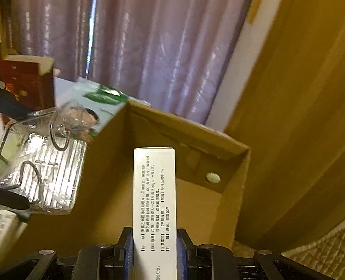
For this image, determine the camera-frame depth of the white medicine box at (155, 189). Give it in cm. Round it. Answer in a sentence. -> The z-distance from the camera to the white medicine box at (155, 189) is 13 cm.
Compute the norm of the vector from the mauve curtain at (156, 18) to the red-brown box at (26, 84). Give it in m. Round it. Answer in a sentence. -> The distance of the mauve curtain at (156, 18) from the red-brown box at (26, 84) is about 1.05 m.
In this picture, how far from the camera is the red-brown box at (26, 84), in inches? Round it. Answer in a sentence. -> Seen from the camera, the red-brown box at (26, 84) lies at a depth of 15 in.
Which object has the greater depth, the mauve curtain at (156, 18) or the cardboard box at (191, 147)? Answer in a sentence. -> In this photo, of the mauve curtain at (156, 18) and the cardboard box at (191, 147), the more distant one is the mauve curtain.
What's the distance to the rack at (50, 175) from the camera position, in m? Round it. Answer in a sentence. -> The rack at (50, 175) lies at roughly 0.18 m from the camera.
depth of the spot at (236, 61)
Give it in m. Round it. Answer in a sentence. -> Looking through the camera, the spot at (236, 61) is about 0.94 m away.
